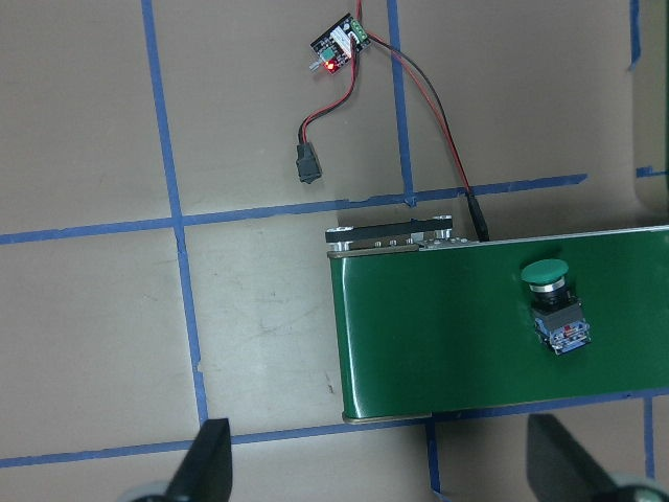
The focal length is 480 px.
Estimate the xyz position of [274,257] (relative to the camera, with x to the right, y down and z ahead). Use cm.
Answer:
(-6.5, 0.5, 50.3)

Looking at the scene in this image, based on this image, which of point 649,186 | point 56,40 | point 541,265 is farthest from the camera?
point 649,186

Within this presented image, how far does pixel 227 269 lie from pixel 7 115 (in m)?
0.27

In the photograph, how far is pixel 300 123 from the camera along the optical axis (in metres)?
0.49

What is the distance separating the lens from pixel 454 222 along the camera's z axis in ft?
1.65

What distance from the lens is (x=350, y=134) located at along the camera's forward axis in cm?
49.2

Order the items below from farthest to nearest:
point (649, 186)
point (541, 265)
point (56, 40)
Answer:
point (649, 186) → point (56, 40) → point (541, 265)

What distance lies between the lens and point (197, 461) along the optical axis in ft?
0.39

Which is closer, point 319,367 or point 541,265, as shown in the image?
point 541,265

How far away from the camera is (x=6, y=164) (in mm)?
486

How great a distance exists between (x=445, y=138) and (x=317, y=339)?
0.25 m

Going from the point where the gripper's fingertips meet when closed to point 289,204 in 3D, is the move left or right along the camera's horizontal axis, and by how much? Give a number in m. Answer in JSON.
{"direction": "left", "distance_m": 0.062}

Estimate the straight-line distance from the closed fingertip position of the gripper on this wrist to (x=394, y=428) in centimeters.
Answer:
39.2

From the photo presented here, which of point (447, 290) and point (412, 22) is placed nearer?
point (447, 290)

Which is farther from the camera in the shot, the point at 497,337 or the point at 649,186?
the point at 649,186

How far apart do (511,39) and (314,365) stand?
0.39 meters

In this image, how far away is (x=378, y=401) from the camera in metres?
0.44

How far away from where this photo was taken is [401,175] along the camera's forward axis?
498mm

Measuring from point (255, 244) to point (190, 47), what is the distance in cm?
20.4

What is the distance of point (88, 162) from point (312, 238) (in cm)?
23.8

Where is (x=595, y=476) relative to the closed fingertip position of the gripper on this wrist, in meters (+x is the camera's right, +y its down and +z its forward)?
(0.046, -0.006, -0.050)

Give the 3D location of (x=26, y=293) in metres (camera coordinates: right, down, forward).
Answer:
(-0.321, 0.042, 0.500)

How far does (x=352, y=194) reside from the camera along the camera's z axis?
498mm

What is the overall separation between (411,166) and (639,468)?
420mm

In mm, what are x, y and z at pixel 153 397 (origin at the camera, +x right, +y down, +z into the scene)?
(-196, 154, 516)

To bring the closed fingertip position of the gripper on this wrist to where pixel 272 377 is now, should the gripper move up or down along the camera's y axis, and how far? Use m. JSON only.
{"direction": "down", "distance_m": 0.075}

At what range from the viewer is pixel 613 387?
44.5 centimetres
